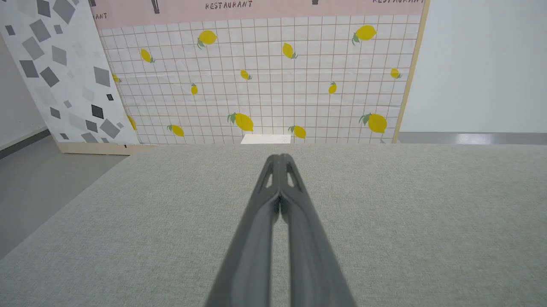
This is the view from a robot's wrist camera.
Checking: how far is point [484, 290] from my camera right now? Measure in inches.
7.1 in.
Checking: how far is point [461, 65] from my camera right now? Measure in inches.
36.9 in.
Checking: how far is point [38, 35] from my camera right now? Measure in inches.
34.5 in.
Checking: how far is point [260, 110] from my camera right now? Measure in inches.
37.8 in.
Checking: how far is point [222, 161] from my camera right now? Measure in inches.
16.2 in.
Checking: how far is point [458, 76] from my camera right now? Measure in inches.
38.0 in.
